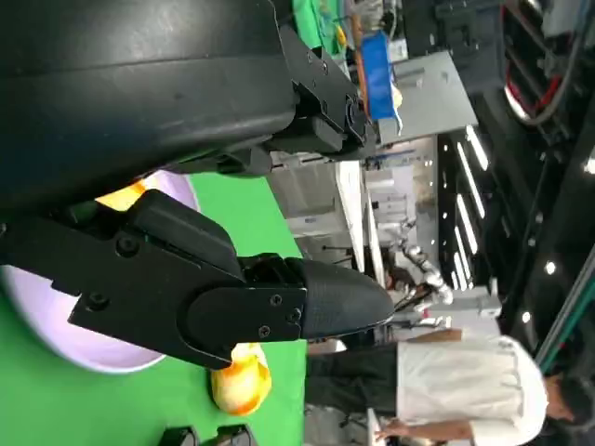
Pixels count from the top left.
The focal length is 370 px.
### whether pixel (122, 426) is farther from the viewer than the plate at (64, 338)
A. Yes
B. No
A.

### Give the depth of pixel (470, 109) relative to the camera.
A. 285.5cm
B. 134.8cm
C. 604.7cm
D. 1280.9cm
B.

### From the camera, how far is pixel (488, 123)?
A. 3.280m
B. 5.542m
B.

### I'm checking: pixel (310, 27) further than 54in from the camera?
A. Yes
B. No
B.

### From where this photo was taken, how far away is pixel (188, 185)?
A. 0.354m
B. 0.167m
A.

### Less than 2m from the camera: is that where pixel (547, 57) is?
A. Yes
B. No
B.

